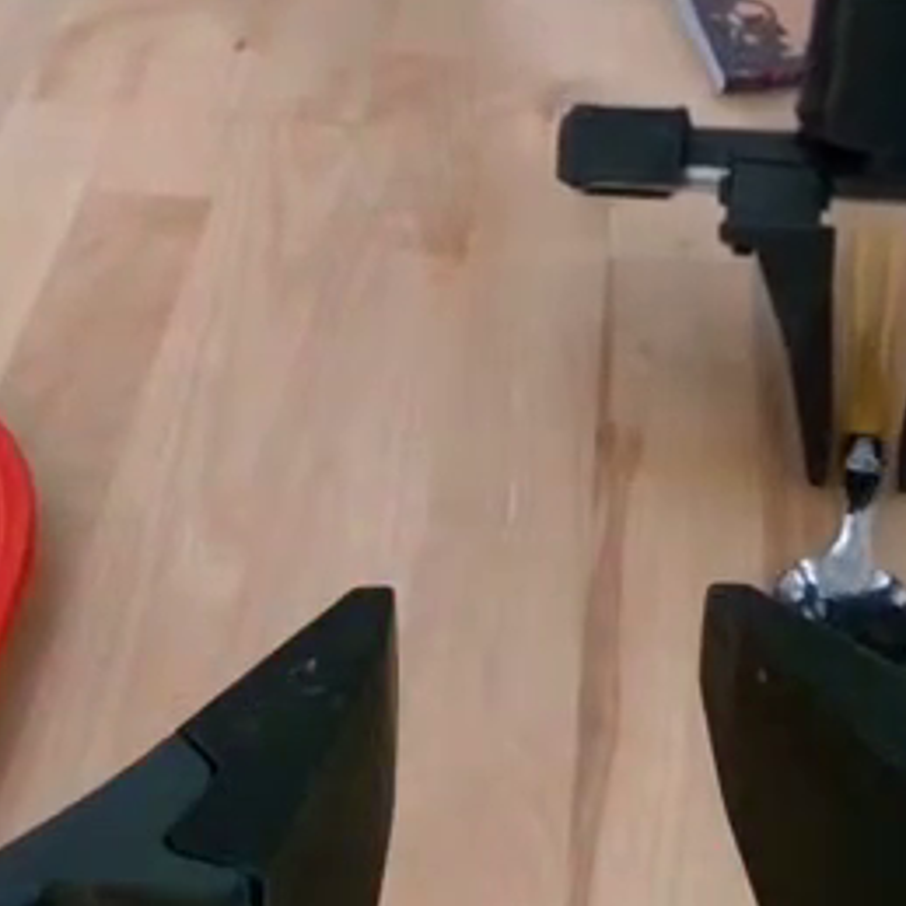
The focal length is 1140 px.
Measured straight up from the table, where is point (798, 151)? ~0.078 m.
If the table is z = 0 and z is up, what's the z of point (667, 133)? ~0.079 m.
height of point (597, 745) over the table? ~0.000 m.
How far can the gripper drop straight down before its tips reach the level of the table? ~0.176 m.
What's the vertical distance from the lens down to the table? ~0.276 m.
